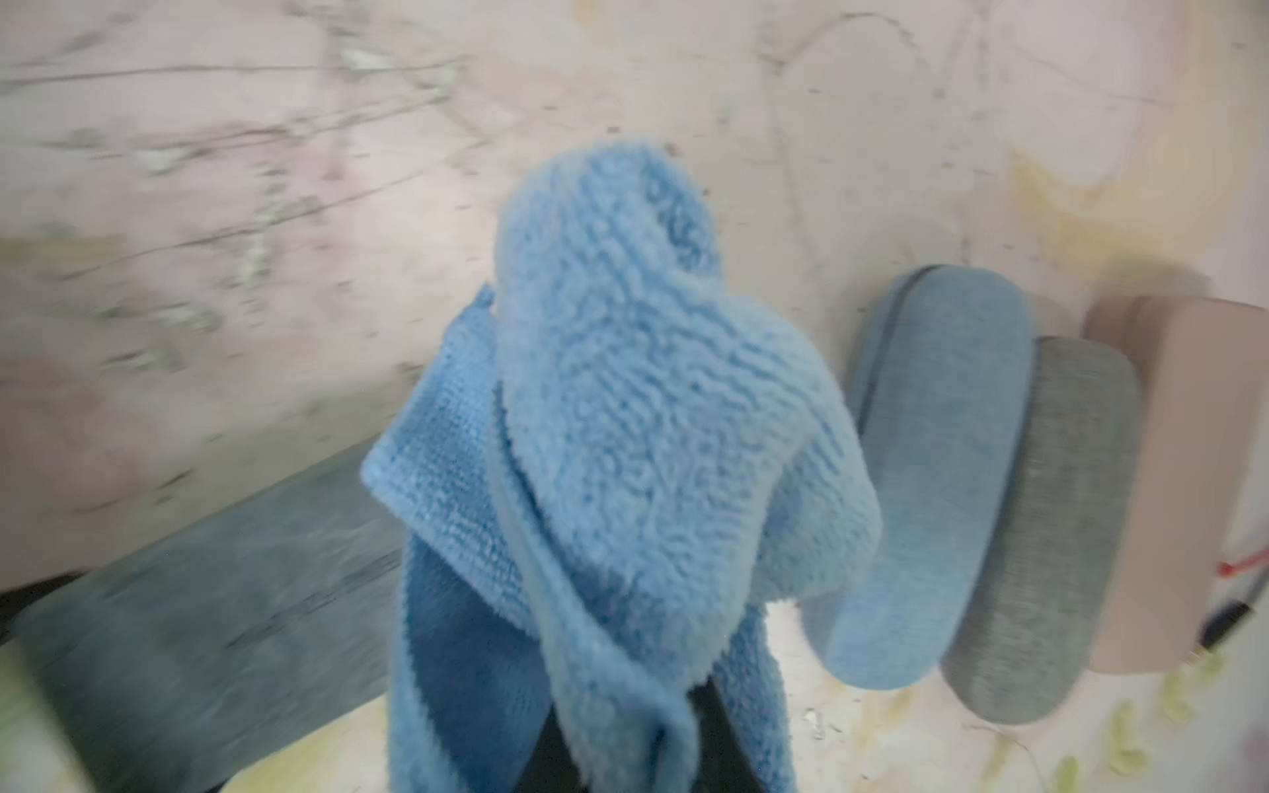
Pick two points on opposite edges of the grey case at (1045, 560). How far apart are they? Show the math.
Actual size ≈ 16.1 cm
Endpoints: (998, 723), (1109, 347)
Size in pixels = √((1109 - 998)² + (723 - 347)²) = 392 px
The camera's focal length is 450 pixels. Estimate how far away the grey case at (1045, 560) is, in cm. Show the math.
Distance = focal length · actual size / size in pixels = 450 · 16.1 / 392 = 18.5 cm
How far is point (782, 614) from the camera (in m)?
0.208
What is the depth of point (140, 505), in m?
0.150
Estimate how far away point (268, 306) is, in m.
0.150
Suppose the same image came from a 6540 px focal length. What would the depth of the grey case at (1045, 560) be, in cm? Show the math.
Distance = focal length · actual size / size in pixels = 6540 · 16.1 / 392 = 268.6 cm
